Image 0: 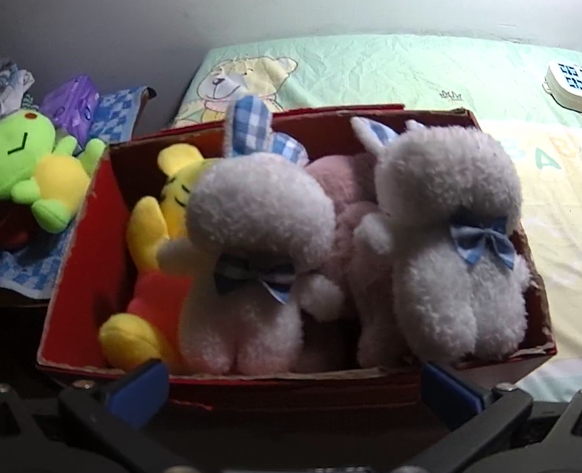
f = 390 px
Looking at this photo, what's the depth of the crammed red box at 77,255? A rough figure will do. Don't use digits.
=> Twenty-four centimetres.
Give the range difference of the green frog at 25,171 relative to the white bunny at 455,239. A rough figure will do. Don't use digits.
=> Twenty-three centimetres.
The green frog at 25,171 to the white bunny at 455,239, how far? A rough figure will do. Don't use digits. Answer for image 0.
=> Forty-six centimetres.
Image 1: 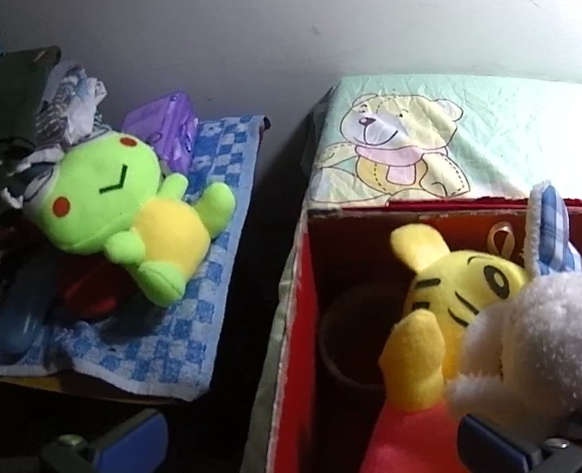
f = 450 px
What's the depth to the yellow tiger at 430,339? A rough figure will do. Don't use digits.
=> Eighteen centimetres.
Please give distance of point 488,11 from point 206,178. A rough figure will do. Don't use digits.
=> Forty-three centimetres.
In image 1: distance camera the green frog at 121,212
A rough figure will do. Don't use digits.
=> Thirty-eight centimetres.
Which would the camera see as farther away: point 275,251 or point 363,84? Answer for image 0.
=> Point 363,84.
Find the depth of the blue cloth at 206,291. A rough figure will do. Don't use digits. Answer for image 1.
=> Forty-two centimetres.
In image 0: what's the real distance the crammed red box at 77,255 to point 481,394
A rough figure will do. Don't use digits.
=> Twenty-five centimetres.
